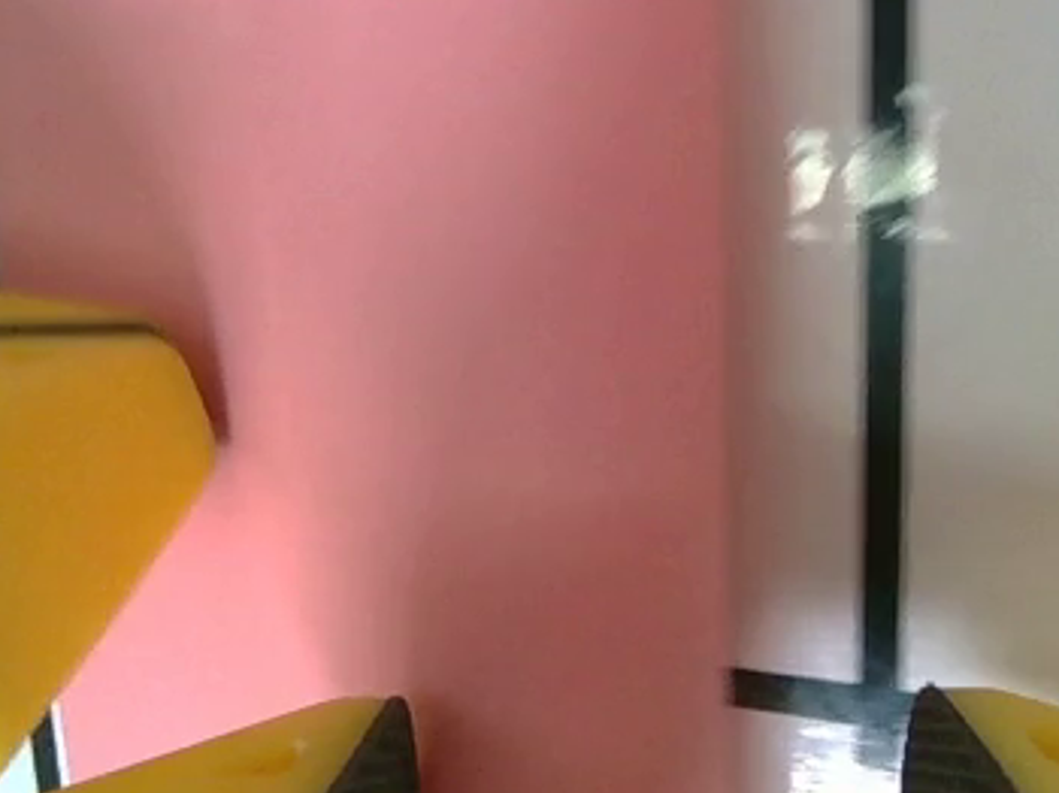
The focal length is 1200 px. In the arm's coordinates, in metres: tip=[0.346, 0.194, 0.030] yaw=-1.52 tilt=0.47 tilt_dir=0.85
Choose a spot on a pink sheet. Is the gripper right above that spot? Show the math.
Pink sheet: at (431, 180)
Spot straight below the gripper: (731, 657)
Offset right in the picture ≈ -0.028 m
Offset up in the picture ≈ 0.044 m
Picture right, in the arm's axes = (cos(yaw), sin(yaw)) = (cos(-1.52), sin(-1.52)) = (0.051, -0.999)
Picture up, in the arm's axes = (-sin(yaw), cos(yaw)) = (0.999, 0.051)
Move = offset right × picture right + offset up × picture up = -0.028 × (0.051, -0.999) + 0.044 × (0.999, 0.051) = (0.043, 0.030) m
Target = tip + move = (0.346, 0.194) + (0.043, 0.030) = (0.389, 0.224) m
Distance to move = √(0.043² + 0.030²) = 0.052 m
Lined up (within 0.02 m)? 0.052 ≥ 0.02, so no
